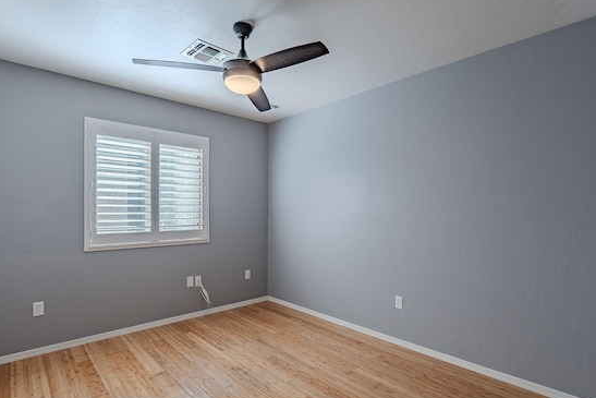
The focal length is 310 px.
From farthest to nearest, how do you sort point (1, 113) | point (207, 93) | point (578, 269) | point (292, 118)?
point (292, 118)
point (207, 93)
point (1, 113)
point (578, 269)

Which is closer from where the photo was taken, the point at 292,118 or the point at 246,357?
the point at 246,357

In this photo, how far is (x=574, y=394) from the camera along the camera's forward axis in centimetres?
214

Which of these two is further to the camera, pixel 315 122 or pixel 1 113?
pixel 315 122

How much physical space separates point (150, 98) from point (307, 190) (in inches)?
85.9

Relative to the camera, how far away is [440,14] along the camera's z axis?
2.14 m

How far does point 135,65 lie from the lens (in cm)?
286

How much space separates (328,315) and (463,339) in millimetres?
1559

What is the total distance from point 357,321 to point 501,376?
1399 mm

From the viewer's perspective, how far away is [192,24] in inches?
87.9

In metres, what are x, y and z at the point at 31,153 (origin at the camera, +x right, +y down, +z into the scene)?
(-2.47, -0.42, 2.83)

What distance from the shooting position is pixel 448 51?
2.64 m

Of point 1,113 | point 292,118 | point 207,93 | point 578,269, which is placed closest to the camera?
point 578,269

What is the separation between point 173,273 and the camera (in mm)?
3709

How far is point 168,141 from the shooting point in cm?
370

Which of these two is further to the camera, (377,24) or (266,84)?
(266,84)

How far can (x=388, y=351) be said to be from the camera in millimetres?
2942

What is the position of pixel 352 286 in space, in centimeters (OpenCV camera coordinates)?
(63, 101, 354)

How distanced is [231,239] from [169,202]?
100cm

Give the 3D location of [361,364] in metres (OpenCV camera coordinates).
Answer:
(0.56, 1.46, 2.68)

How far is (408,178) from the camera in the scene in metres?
3.12

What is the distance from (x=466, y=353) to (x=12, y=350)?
400 centimetres

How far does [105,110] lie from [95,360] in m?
2.46
